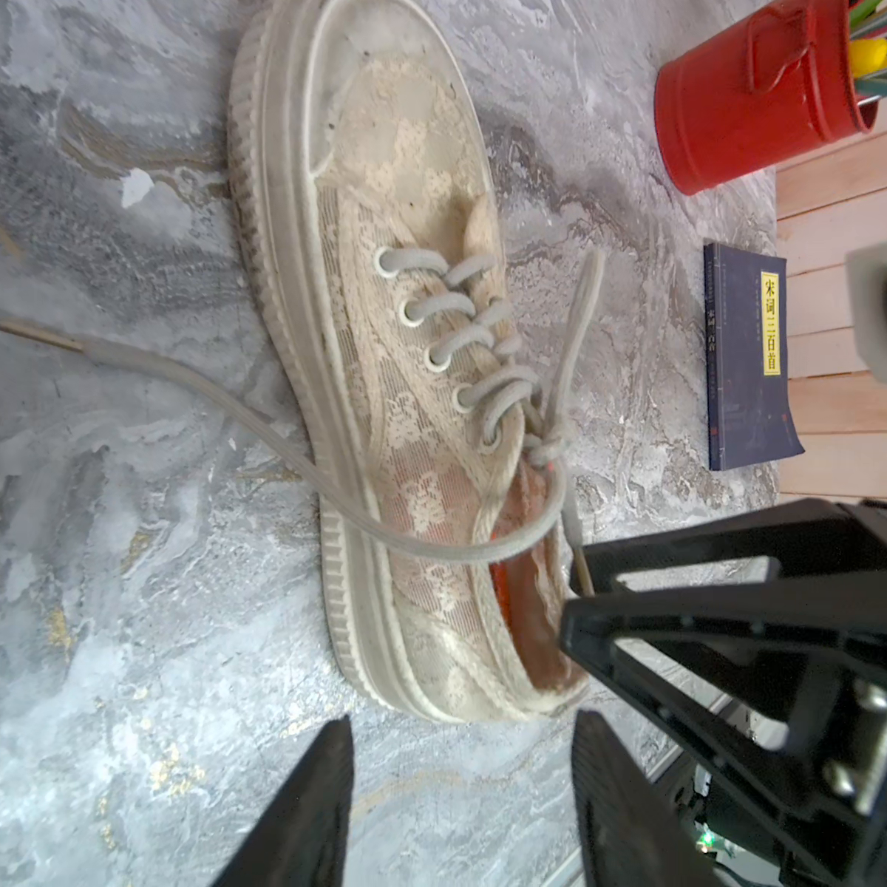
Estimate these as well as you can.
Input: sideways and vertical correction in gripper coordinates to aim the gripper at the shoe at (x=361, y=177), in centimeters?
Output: 3.3 centimeters left / 9.0 centimeters up
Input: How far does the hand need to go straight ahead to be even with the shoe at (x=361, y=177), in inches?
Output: 4.6 inches
